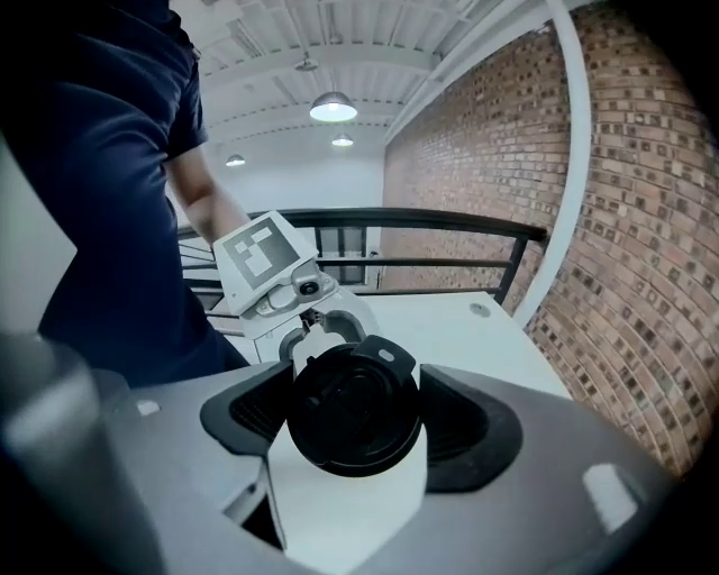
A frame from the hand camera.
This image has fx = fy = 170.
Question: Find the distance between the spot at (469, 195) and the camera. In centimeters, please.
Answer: 121

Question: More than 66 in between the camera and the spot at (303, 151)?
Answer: yes

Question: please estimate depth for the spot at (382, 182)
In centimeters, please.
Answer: 420

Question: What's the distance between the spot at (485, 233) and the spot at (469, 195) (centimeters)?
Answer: 86

